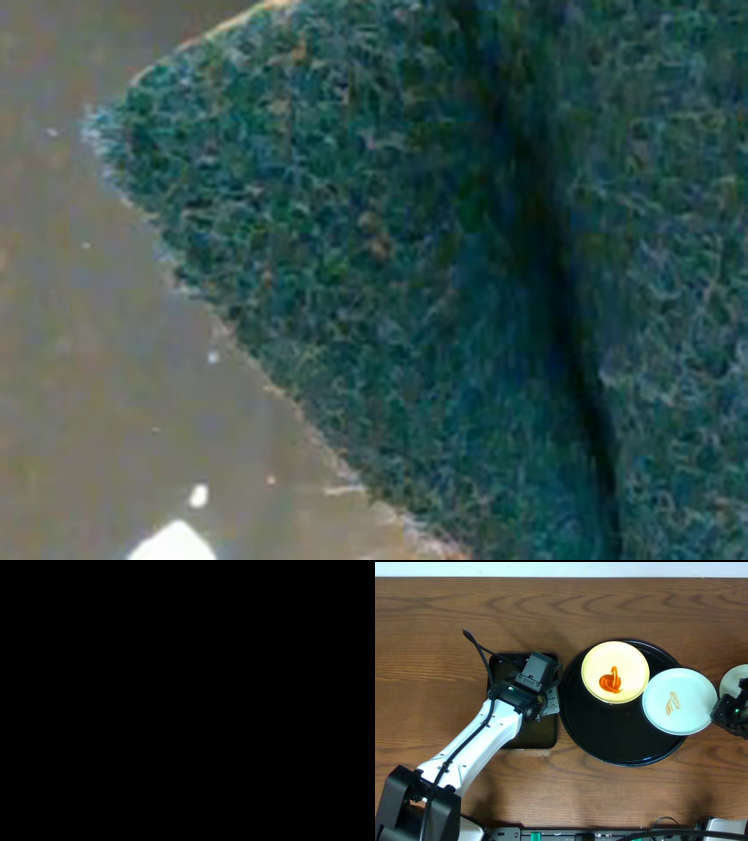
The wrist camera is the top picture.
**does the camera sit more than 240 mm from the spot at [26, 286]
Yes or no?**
no

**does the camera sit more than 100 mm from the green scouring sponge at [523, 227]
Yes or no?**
no

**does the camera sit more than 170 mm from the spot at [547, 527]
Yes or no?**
no

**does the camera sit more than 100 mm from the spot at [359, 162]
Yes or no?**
no

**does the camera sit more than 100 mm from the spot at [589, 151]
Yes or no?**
no

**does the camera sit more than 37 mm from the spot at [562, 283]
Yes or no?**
yes

